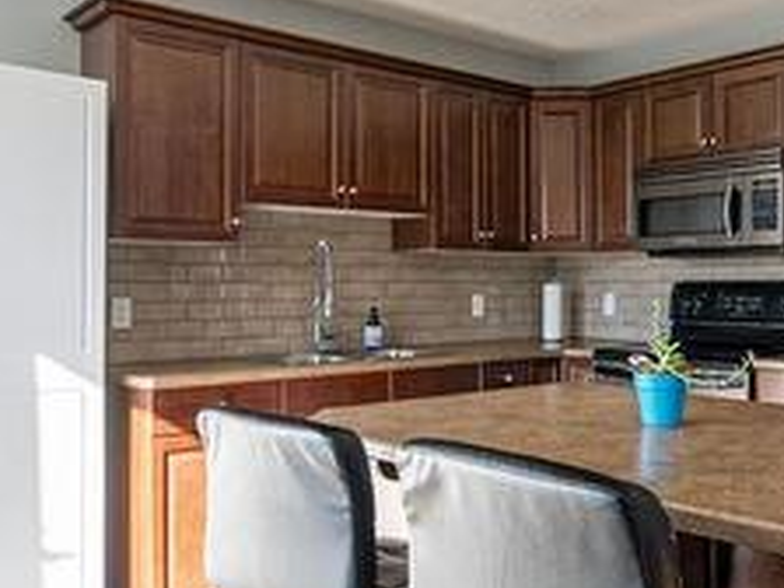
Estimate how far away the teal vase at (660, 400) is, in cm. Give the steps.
Edges: (660, 372), (660, 429)
Real span ≈ 11.7 cm
Span in the image = 429 − 372 = 57 px
Focal length ≈ 910 px
Depth = focal length × real span ÷ span in the image = 910 × 11.7 ÷ 57 = 186.8 cm
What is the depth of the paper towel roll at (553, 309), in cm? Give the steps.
Edges: (554, 280), (553, 346)
Real span ≈ 36.0 cm
Span in the image = √((554 − 553)² + (346 − 280)²) = 66 px
Depth = focal length × real span ÷ span in the image = 910 × 36.0 ÷ 66 = 496.4 cm
